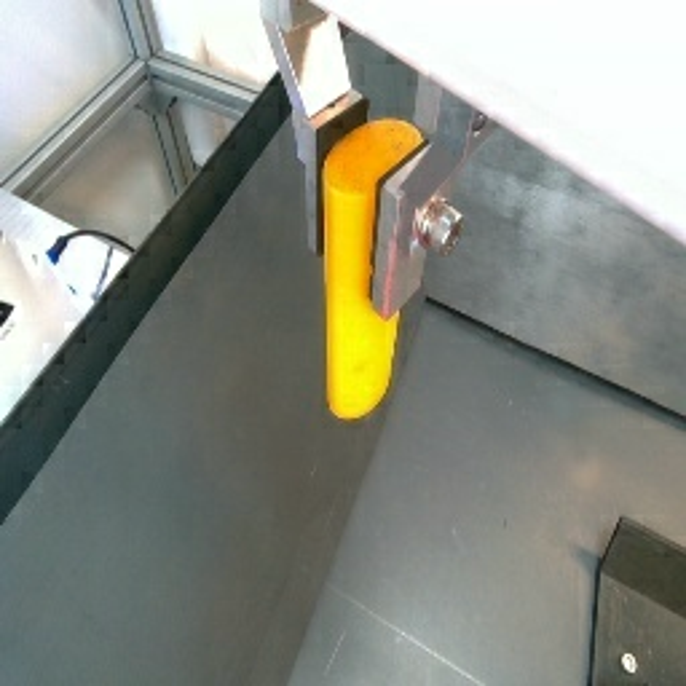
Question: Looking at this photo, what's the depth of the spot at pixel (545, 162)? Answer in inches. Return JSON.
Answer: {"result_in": 16.5}

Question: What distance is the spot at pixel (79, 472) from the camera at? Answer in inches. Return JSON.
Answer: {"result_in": 9.1}

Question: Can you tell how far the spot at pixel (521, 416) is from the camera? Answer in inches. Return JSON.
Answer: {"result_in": 16.4}

